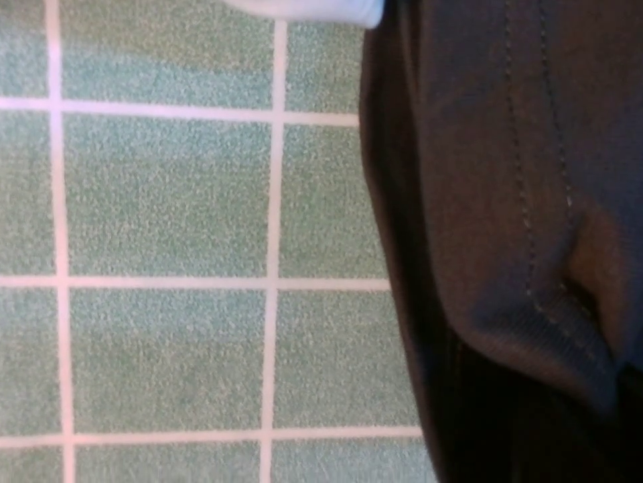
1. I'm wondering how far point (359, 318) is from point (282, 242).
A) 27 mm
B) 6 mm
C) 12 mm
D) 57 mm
A
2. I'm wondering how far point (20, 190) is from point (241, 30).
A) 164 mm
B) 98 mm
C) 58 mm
C
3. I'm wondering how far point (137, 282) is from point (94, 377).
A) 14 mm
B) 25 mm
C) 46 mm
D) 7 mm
B
